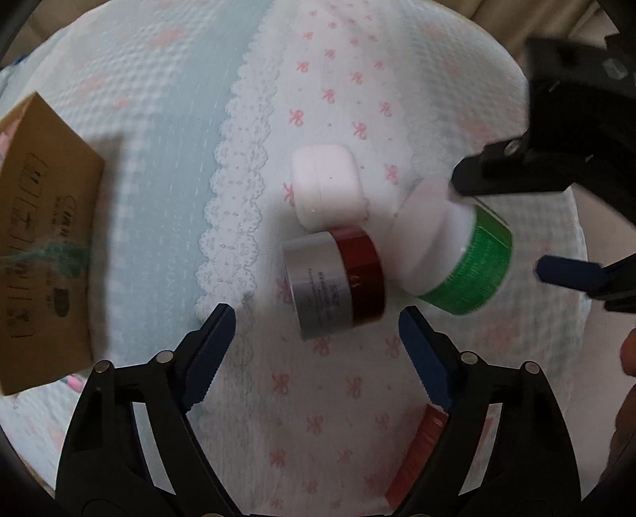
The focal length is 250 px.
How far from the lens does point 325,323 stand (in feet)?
0.352

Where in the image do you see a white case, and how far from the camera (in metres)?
[327,191], 0.161 metres

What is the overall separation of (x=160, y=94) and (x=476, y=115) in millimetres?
338

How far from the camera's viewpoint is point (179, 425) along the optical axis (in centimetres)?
4.3

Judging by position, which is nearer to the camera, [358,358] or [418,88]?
[358,358]

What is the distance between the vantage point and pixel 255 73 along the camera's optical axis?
0.568ft

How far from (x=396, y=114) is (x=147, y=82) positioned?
246mm

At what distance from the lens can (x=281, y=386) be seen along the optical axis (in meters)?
0.135

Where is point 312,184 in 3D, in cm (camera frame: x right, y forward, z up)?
(-0.4, 15.9, 4.2)

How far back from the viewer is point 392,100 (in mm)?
192

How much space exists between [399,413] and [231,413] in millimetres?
117

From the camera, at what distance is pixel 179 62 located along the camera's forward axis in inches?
6.47

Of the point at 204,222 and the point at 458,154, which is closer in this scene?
the point at 204,222

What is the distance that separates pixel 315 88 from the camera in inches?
7.06

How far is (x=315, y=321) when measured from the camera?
0.106 meters

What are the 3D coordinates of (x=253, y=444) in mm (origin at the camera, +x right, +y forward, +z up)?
(-43, 122, -132)

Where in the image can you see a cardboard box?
[43, 242]

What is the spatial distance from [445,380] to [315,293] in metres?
0.063

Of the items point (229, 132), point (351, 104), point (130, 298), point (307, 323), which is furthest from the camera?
point (351, 104)

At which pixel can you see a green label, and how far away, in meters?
(476, 270), 0.097 meters
